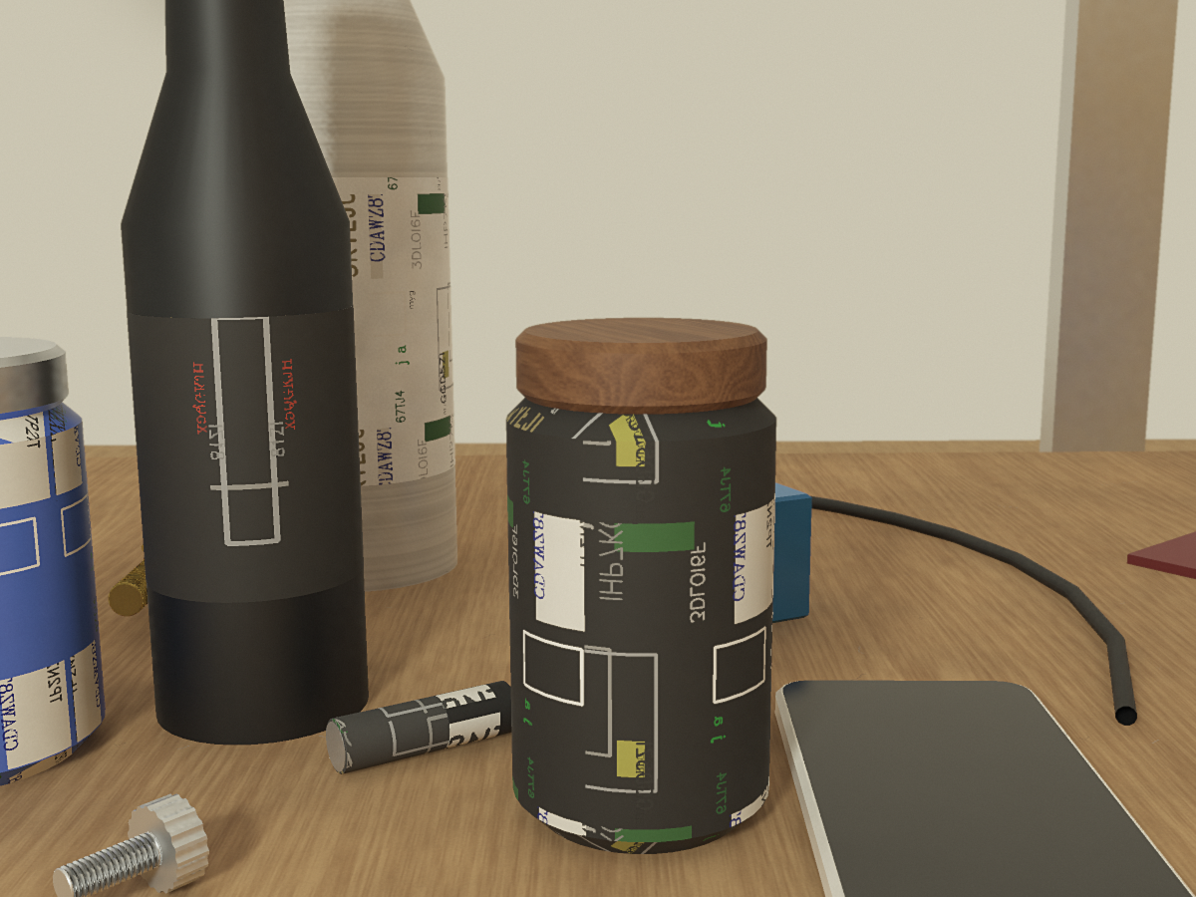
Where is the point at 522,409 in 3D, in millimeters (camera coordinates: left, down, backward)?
(17, -9, -303)

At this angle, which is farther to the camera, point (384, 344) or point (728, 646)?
point (384, 344)

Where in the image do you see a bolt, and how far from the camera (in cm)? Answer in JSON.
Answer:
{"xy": [148, 852], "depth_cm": 28.5}

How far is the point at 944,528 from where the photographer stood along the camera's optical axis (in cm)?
56.7

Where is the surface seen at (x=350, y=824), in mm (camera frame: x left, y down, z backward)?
(58, 89, -321)

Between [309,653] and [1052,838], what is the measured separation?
0.19m

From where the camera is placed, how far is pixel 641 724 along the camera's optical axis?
29.3cm

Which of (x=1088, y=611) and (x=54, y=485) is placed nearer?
(x=54, y=485)

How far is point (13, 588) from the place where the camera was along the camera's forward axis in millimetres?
331

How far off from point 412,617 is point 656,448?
0.21 meters

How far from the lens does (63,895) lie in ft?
0.90

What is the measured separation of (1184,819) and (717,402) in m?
0.15

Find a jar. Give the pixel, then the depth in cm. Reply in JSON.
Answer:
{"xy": [641, 579], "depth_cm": 28.7}

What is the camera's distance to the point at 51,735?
13.56 inches

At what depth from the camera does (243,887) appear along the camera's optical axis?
0.29 m

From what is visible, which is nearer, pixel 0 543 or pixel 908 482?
pixel 0 543

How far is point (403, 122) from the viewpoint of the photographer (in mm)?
479

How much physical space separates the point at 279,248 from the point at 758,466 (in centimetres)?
13.8

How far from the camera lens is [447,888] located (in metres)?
0.29
